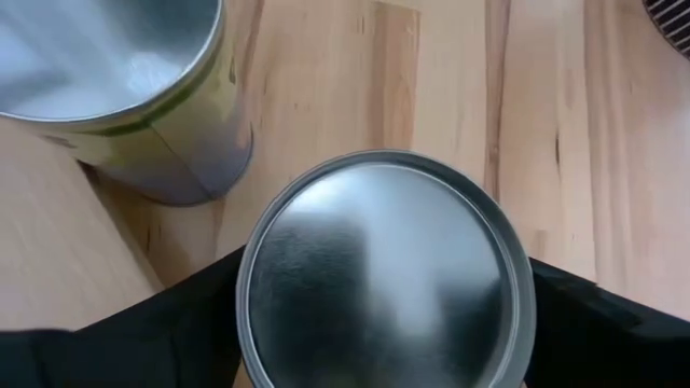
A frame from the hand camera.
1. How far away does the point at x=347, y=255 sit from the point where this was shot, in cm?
About 7.7 cm
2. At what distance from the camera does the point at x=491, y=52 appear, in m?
About 0.216 m
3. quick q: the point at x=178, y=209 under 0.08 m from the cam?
No
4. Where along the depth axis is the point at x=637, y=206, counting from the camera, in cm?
About 21.2 cm
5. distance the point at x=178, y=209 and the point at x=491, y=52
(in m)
About 0.202 m
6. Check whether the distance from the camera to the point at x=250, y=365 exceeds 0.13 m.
No
